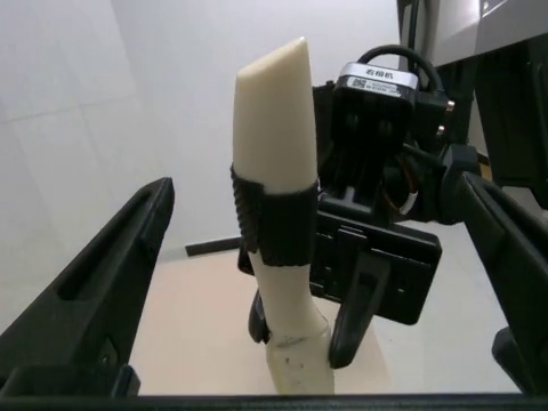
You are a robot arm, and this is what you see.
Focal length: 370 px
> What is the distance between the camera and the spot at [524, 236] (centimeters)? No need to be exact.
9 cm
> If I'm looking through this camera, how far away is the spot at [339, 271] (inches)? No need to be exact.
8 in
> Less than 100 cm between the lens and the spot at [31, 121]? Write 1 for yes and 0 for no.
1
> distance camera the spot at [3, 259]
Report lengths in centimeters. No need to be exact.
68 cm
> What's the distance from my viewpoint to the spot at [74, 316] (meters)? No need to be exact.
0.07 m
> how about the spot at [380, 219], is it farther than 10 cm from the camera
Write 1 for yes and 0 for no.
1
